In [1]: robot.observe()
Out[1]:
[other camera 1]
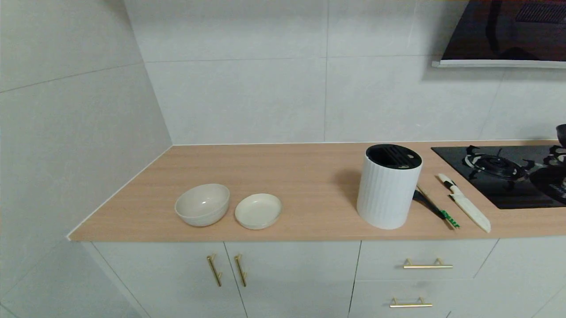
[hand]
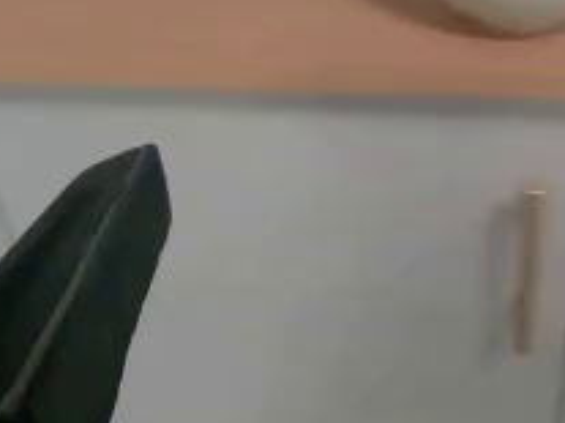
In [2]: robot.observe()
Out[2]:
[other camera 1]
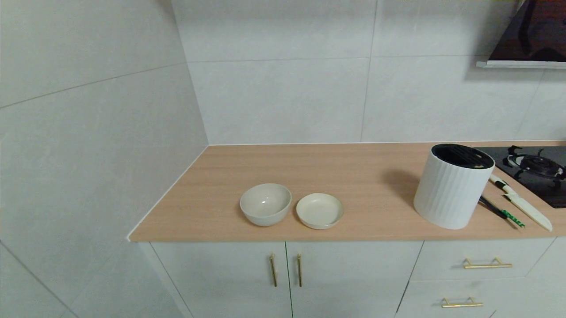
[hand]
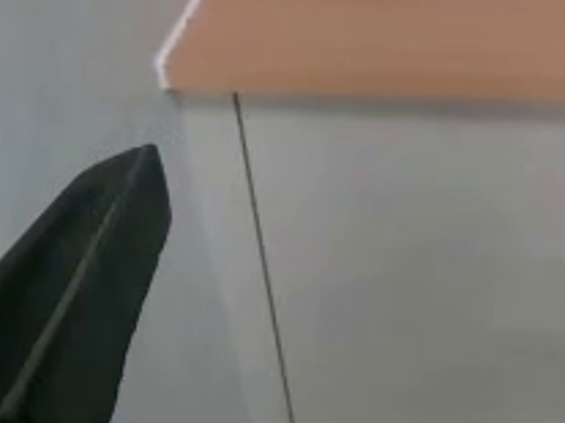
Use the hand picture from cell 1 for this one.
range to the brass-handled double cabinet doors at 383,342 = 58 cm.
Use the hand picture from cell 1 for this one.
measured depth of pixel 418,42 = 50 cm.
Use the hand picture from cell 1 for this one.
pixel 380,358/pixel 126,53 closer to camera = Pixel 126,53.
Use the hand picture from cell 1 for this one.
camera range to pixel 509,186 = 48 cm.
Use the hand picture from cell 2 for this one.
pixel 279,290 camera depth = 57 cm.
